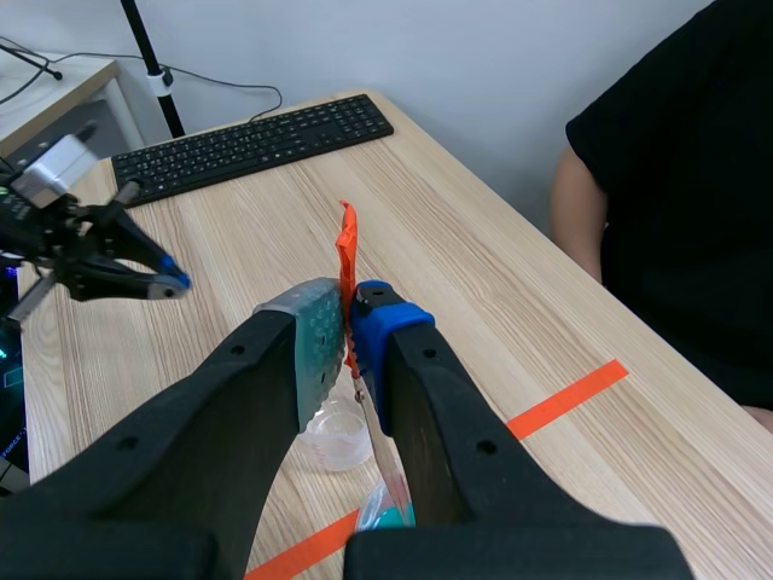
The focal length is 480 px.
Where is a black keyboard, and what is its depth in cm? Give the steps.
Position in the image: (255, 144)
Edges: (116, 183), (380, 112)
Apparent size = sqrt((380 - 116)**2 + (183 - 112)**2) = 273 px
Physical size ~ 41.7 cm
Distance = focal length * physical size / apparent size = 480 * 41.7 / 273 = 73.3 cm
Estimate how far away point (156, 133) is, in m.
1.062
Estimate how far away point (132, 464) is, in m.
0.060
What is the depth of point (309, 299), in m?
0.112
